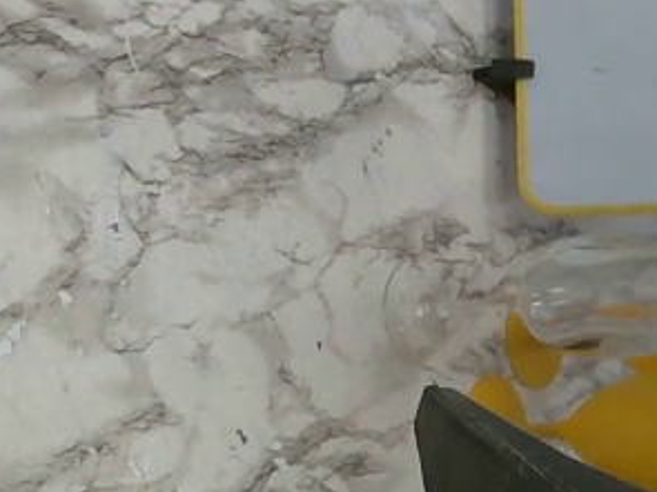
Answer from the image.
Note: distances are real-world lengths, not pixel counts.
A straight line from pixel (x=626, y=357) to pixel (x=479, y=168) would be 0.180 metres long.
In camera coordinates, pixel (x=36, y=303) has a depth of 0.403 metres.
In the comparison between pixel (x=422, y=76) and pixel (x=203, y=188), the closer to the camera is pixel (x=203, y=188).
The camera is separated from pixel (x=609, y=466) by 0.549 metres.
Pixel (x=626, y=357) has a depth from the camera of 0.554 metres.
Pixel (x=479, y=168) has a depth from the camera of 0.665 metres.
